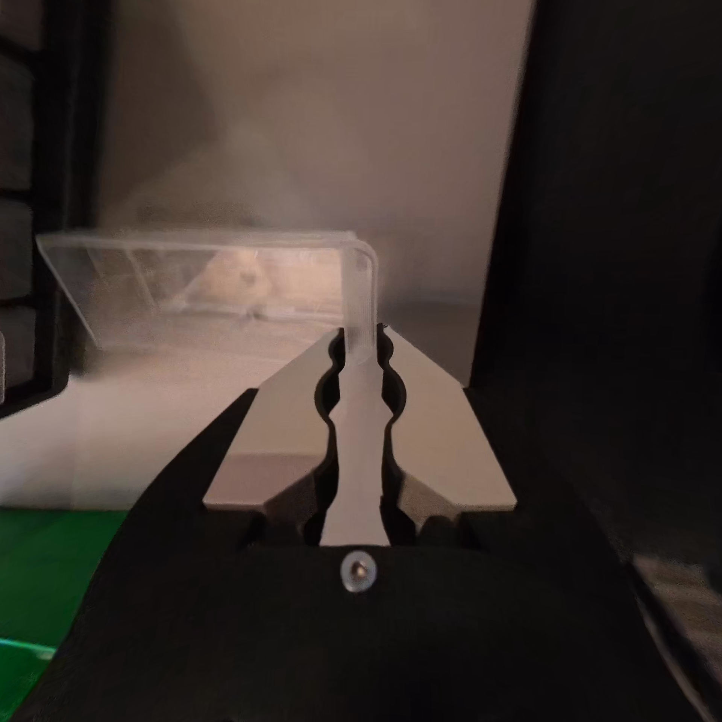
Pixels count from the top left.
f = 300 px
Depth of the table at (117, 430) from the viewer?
0.238 m
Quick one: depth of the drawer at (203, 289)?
0.177 m
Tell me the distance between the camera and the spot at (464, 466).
0.070 m
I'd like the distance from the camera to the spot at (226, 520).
0.060 m
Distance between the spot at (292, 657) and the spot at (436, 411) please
0.060 m
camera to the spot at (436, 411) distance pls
0.086 m
